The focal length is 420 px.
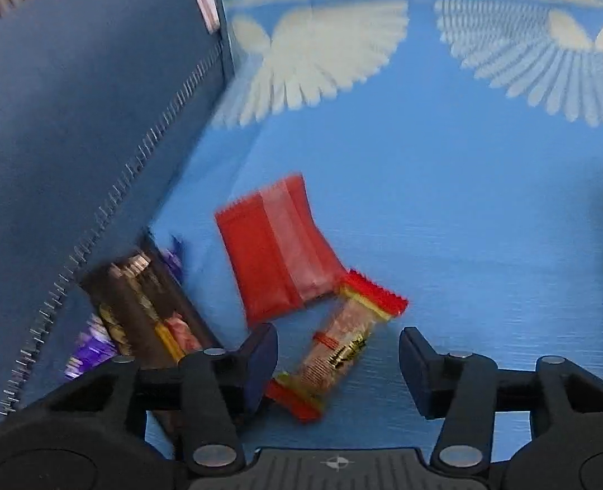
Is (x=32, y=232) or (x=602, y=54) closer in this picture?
(x=32, y=232)

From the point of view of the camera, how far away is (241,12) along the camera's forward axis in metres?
0.356

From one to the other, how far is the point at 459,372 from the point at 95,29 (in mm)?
276

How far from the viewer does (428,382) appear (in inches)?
3.63

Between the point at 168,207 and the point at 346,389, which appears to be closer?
the point at 346,389

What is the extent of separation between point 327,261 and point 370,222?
0.127 feet

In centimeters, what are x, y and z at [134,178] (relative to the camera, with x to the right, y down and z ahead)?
(-11.3, -4.4, 26.6)

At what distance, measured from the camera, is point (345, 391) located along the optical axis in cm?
17.2

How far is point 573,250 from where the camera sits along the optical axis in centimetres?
17.7

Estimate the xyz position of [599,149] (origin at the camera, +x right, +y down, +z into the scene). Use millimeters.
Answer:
(184, -60, 207)

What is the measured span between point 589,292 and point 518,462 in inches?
5.99

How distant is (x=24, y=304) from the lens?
0.186 meters

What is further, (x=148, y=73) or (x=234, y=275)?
(x=148, y=73)

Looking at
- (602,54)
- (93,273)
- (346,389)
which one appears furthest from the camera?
(602,54)

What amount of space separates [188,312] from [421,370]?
0.395 feet

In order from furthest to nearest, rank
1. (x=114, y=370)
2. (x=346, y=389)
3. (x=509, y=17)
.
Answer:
(x=509, y=17)
(x=346, y=389)
(x=114, y=370)

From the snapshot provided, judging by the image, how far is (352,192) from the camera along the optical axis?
240 mm

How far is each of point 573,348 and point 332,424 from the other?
11.1cm

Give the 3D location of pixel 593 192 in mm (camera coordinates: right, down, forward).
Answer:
(163, -29, 192)

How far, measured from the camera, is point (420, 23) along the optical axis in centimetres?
31.6

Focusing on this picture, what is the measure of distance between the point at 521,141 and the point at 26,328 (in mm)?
307

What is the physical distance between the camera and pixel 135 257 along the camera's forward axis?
0.201 meters

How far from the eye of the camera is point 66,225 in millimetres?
214
